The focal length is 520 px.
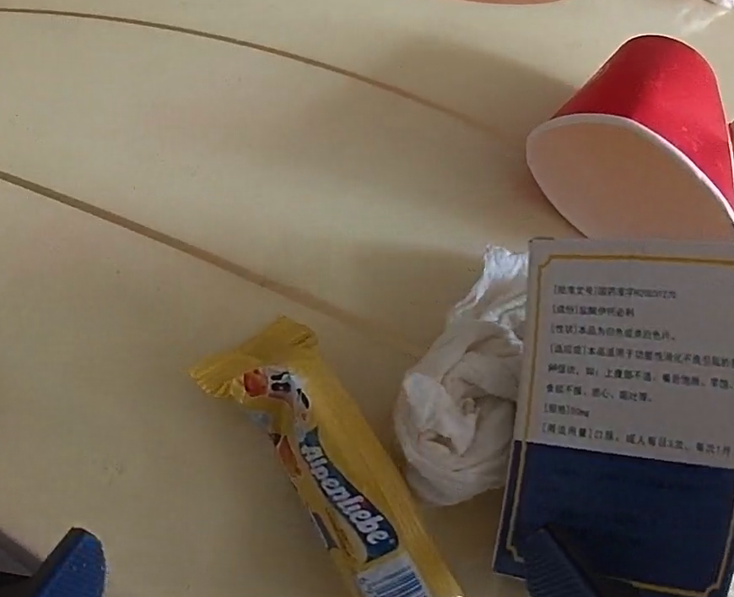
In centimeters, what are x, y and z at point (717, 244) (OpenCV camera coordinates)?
(8.2, -1.6, 10.1)

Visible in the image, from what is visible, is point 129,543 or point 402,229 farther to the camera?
point 402,229

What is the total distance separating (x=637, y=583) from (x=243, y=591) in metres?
0.109

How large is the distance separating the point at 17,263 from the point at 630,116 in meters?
0.215

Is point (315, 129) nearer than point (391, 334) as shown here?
No

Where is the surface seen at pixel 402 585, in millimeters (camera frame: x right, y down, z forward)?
(10, 69, 112)

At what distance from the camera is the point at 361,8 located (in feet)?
0.735

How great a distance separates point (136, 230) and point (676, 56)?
217mm

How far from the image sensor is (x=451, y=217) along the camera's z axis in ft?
0.601

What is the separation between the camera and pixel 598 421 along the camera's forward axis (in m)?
0.107

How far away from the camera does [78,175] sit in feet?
0.581

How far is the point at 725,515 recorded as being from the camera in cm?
8.8

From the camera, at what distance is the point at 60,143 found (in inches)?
7.19

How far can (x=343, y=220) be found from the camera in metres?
0.178

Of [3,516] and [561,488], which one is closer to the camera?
[561,488]

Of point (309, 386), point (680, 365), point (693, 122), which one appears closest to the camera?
point (680, 365)

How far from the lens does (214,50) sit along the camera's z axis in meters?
0.206

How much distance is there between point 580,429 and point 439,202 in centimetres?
10.2

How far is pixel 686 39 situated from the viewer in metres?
0.260

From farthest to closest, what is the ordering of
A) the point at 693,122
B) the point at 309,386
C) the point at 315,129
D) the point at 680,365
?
1. the point at 315,129
2. the point at 693,122
3. the point at 309,386
4. the point at 680,365

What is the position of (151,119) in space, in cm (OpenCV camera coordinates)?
(-8.4, -7.5, 18.9)

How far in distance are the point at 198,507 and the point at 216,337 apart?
53 millimetres

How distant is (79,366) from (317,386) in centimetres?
8.5
